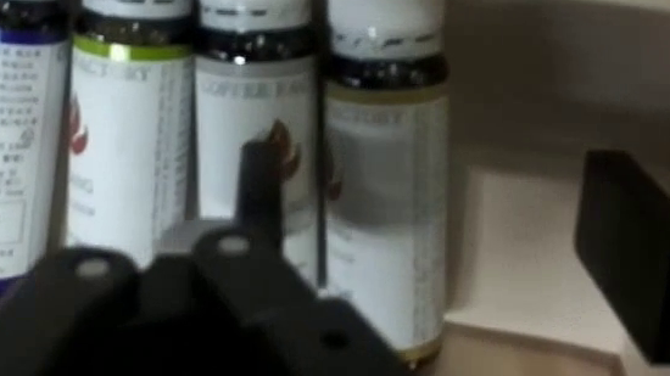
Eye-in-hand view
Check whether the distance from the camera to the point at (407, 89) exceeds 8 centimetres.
yes
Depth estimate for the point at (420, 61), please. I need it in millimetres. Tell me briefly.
The distance between the lens and the point at (420, 61) is 171 millimetres.
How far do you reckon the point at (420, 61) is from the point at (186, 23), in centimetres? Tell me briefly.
Measured point to point, the point at (420, 61) and the point at (186, 23) are 4.6 centimetres apart.
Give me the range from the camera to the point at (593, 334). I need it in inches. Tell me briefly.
Looking through the camera, the point at (593, 334) is about 8.3 inches away.
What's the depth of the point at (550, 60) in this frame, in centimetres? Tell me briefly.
Looking through the camera, the point at (550, 60) is about 18.7 centimetres away.
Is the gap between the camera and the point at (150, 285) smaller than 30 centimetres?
yes
